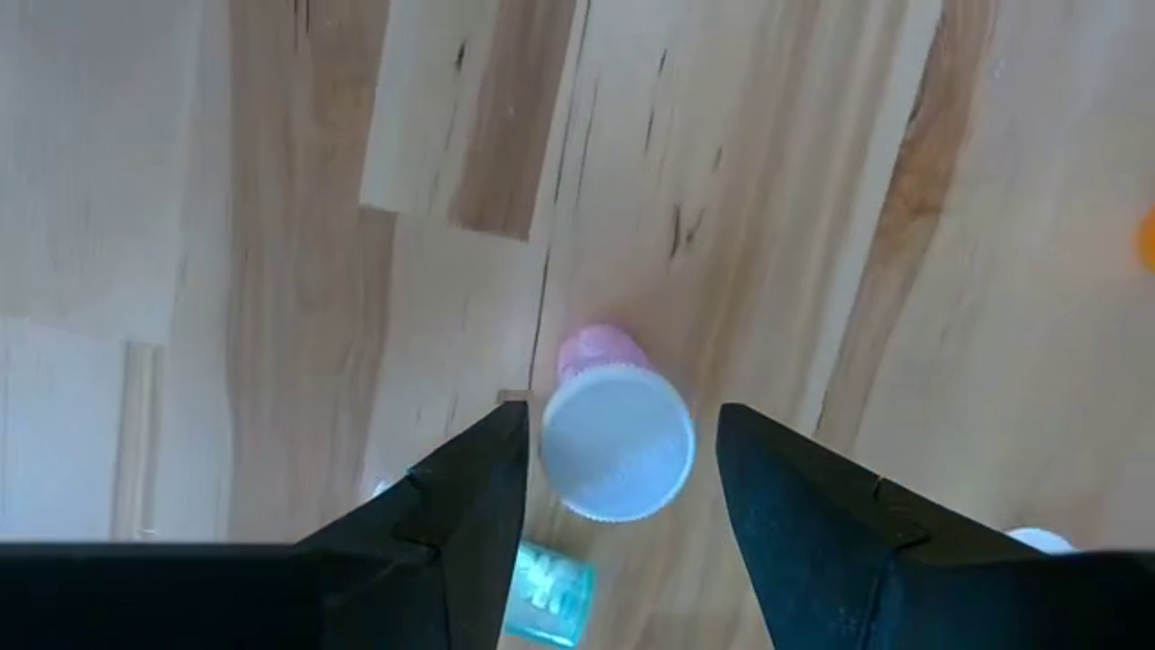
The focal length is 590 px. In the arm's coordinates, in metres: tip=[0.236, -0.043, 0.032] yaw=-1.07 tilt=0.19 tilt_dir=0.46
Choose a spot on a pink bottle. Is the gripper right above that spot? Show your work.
Pink bottle: at (614, 434)
Spot straight below the gripper: (635, 431)
Offset right in the image ≈ -0.004 m
Offset up in the image ≈ 0.003 m
Image right, in the arm's axes = (cos(yaw), sin(yaw)) = (cos(-1.07), sin(-1.07)) = (0.480, -0.877)
Image up, in the arm's axes = (-sin(yaw), cos(yaw)) = (0.877, 0.480)
Move = offset right × image right + offset up × image up = -0.004 × (0.480, -0.877) + 0.003 × (0.877, 0.480) = (0.001, 0.005) m
New position = tip + move = (0.236, -0.043) + (0.001, 0.005) = (0.237, -0.038) m
Distance to move = √(0.001² + 0.005²) = 0.005 m
Lined up (within 0.02 m)? 0.005 < 0.02, so yes
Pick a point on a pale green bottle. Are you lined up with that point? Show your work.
Pale green bottle: at (547, 591)
Spot straight below the gripper: (635, 431)
Offset right in the image ≈ -0.019 m
Offset up in the image ≈ -0.059 m
Image right, in the arm's axes = (cos(yaw), sin(yaw)) = (cos(-1.07), sin(-1.07)) = (0.480, -0.877)
Image up, in the arm's axes = (-sin(yaw), cos(yaw)) = (0.877, 0.480)
Move = offset right × image right + offset up × image up = -0.019 × (0.480, -0.877) + (-0.059) × (0.877, 0.480) = (-0.061, -0.012) m
New position = tip + move = (0.236, -0.043) + (-0.061, -0.012) = (0.175, -0.055) m
Distance to move = √((-0.061)² + (-0.012)²) = 0.062 m
Lined up (within 0.02 m)? 0.062 ≥ 0.02, so no
